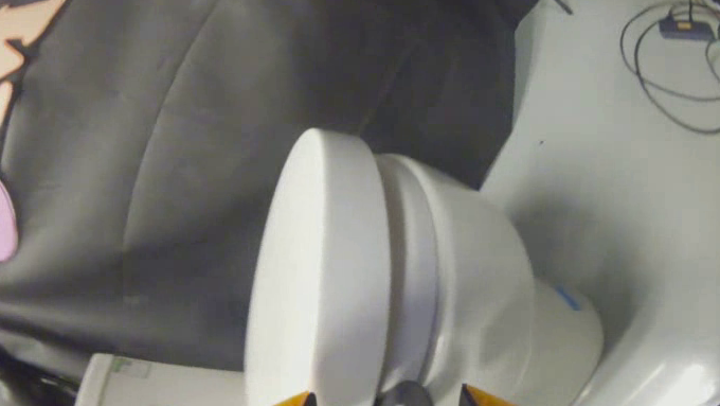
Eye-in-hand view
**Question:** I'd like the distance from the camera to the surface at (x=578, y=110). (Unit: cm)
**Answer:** 61.5cm

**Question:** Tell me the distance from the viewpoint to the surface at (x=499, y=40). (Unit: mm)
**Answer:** 707mm

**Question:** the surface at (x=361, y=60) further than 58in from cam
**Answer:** no

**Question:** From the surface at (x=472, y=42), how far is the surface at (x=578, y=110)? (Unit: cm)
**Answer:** 28.0cm

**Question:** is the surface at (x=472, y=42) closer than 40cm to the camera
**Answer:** no

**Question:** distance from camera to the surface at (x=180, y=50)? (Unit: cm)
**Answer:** 51.3cm

